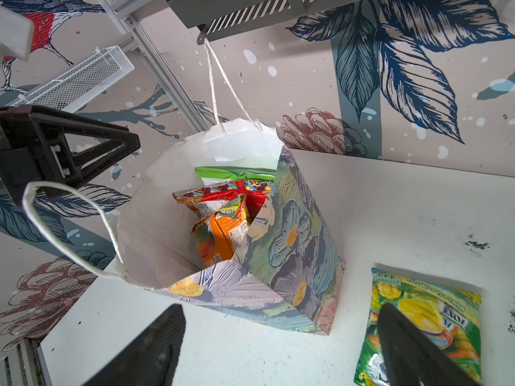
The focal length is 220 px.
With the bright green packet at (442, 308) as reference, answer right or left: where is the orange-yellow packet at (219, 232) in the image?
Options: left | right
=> left
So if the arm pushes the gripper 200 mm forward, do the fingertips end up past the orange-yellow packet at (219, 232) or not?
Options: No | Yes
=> Yes
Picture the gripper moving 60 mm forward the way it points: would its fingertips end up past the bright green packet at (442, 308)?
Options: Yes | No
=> No
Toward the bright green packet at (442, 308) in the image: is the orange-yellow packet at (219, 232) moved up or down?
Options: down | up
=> down
